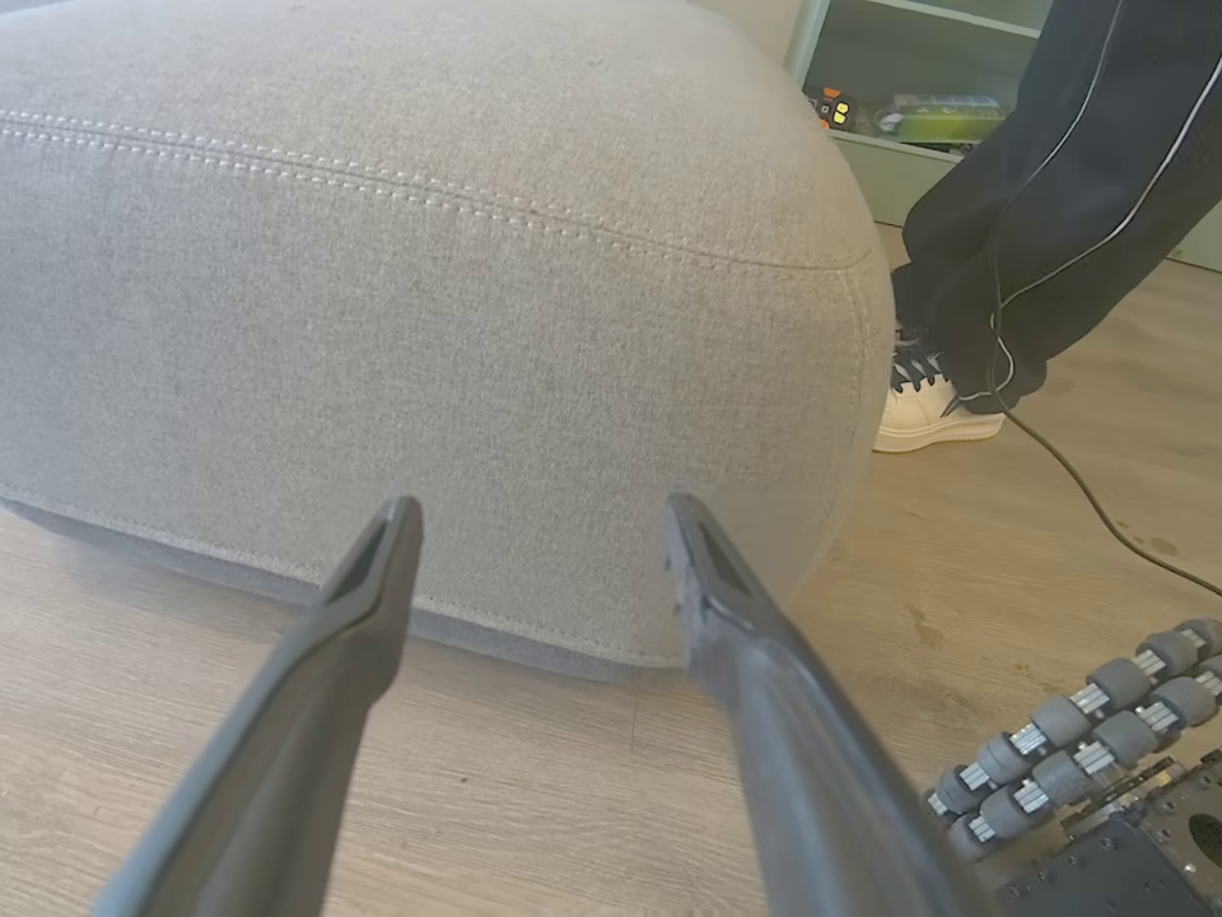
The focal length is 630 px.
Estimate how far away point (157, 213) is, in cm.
25.4
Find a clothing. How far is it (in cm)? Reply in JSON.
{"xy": [1166, 80], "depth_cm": 49.8}
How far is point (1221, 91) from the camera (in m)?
0.48
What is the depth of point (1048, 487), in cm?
76.5
